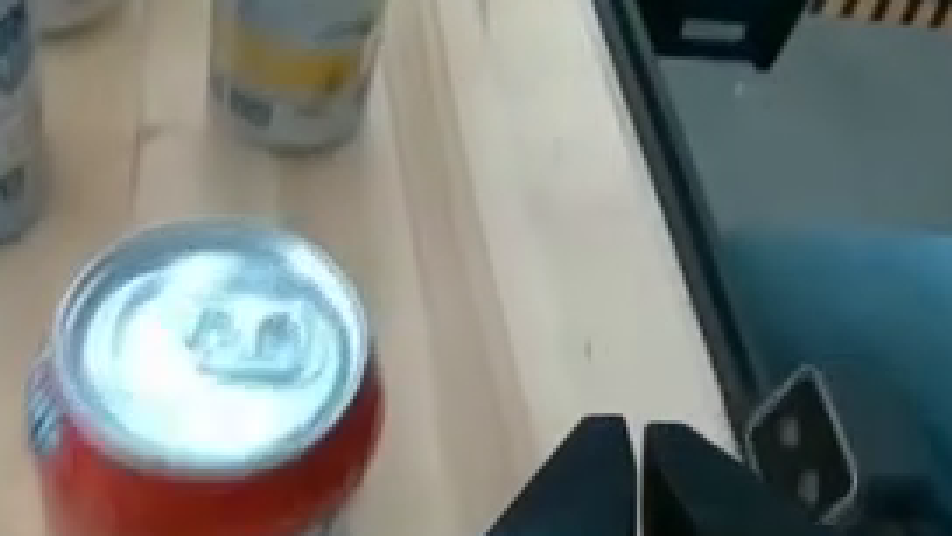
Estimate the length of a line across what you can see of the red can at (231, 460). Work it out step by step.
Physical span ≈ 5.6 cm
Endpoints: (40, 460), (369, 460)
Span in pixels = 369 - 40 = 329 px
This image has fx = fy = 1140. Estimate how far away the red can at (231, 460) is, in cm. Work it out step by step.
Distance = focal length × physical span / span in pixels = 1140 × 5.6 / 329 = 19.4 cm
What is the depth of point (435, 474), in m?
0.333
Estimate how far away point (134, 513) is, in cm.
19.1
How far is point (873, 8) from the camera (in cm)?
218.4
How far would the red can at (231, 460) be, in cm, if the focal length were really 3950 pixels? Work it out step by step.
Distance = focal length × physical span / span in pixels = 3950 × 5.6 / 329 = 67.2 cm
